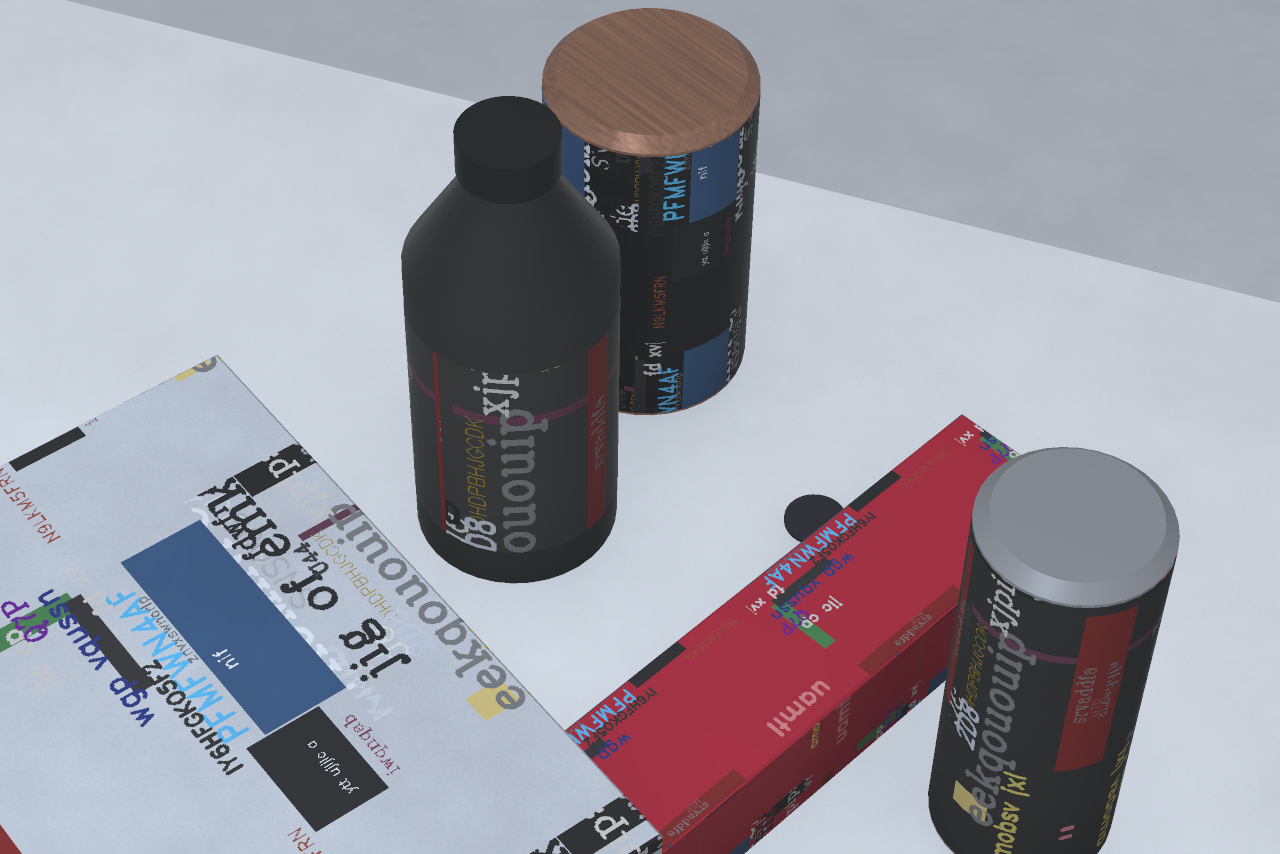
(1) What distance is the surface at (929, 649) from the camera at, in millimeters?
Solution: About 839 mm.
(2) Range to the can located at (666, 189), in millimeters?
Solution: About 854 mm.
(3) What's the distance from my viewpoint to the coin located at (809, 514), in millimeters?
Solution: About 904 mm.
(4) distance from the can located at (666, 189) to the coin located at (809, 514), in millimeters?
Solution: About 119 mm.
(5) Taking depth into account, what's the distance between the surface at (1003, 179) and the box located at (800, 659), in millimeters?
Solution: About 1175 mm.
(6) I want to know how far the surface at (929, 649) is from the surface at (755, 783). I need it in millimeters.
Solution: About 75 mm.
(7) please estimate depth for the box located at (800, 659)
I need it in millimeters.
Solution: About 820 mm.
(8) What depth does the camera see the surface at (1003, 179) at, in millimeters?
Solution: About 1954 mm.
